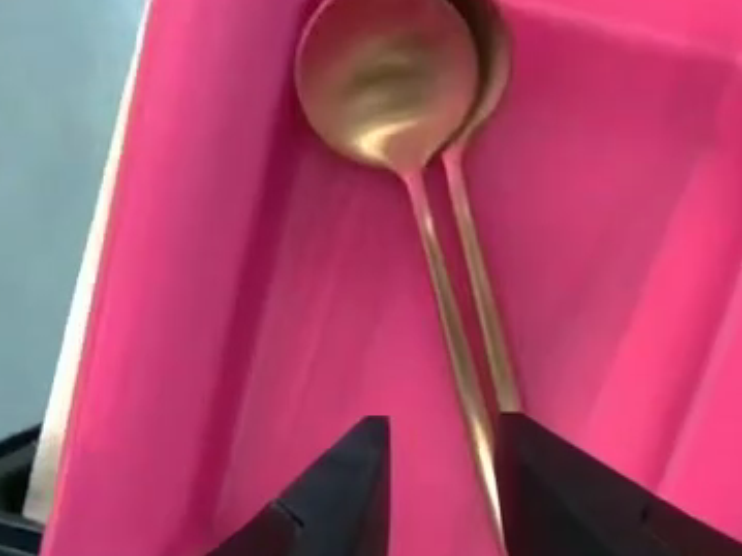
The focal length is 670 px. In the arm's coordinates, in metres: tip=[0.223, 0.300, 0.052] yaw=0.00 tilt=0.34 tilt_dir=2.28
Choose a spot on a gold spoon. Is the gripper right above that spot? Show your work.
Gold spoon: pixel (387, 52)
Going straight down, the gripper lands at: (480, 390)
Error right in the picture ≈ -0.018 m
Error up in the picture ≈ 0.075 m
Picture right, in the arm's axes = (cos(yaw), sin(yaw)) = (cos(0.00), sin(0.00)) = (1.000, 0.000)
Picture up, in the arm's axes = (-sin(yaw), cos(yaw)) = (0.000, 1.000)
Move = error right · picture right + error up · picture up = -0.018 · (1.000, 0.000) + 0.075 · (0.000, 1.000) = (-0.018, 0.075) m
New position = tip + move = (0.223, 0.300) + (-0.018, 0.075) = (0.205, 0.375) m
Length of the move = √((-0.018)² + 0.075²) = 0.077 m
Lined up (within 0.02 m)? 0.077 ≥ 0.02, so no
